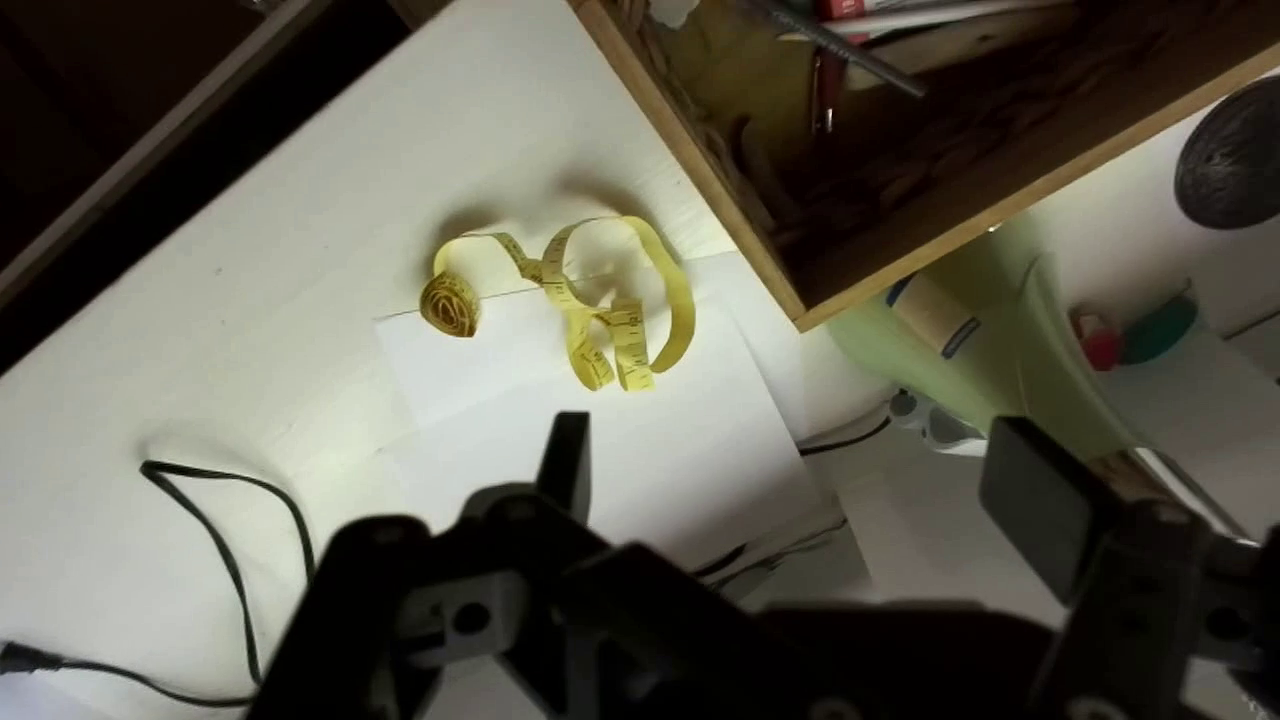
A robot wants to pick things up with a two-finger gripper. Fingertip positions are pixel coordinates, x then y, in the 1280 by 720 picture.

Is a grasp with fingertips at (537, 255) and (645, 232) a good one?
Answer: No

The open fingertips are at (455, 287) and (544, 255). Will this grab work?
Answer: No

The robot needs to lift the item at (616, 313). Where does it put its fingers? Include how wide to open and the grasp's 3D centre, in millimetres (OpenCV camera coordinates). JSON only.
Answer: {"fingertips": [[557, 350], [656, 318]], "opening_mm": 69, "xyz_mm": [-26, -18, 480]}

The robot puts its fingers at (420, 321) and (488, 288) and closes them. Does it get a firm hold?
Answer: Yes

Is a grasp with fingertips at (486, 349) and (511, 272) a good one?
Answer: No

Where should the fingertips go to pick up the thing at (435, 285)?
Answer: [[415, 282], [489, 324]]

